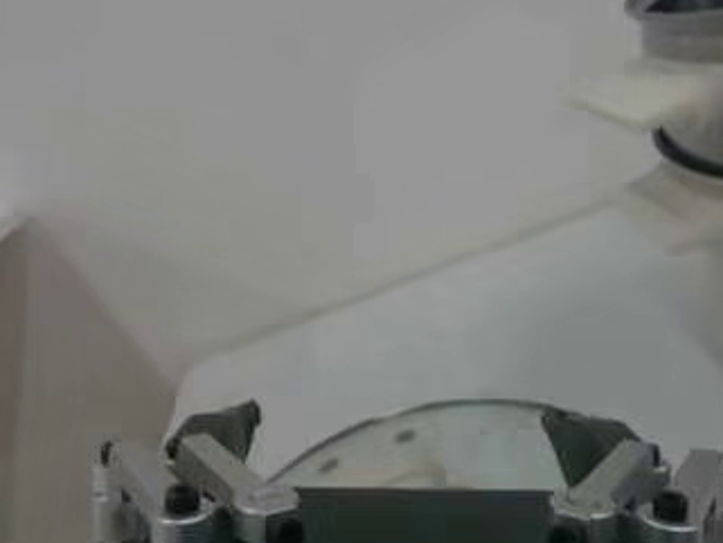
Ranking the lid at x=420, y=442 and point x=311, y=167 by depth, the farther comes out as point x=311, y=167.
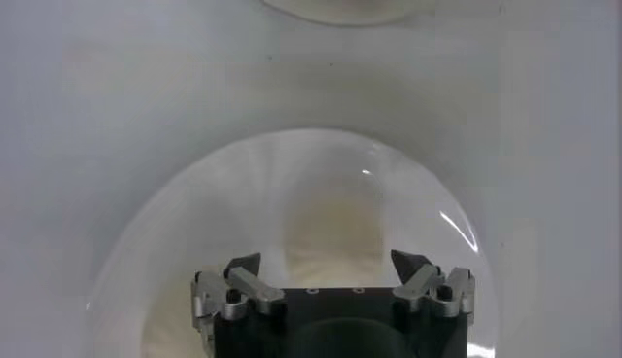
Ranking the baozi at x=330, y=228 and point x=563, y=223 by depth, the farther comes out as point x=563, y=223.
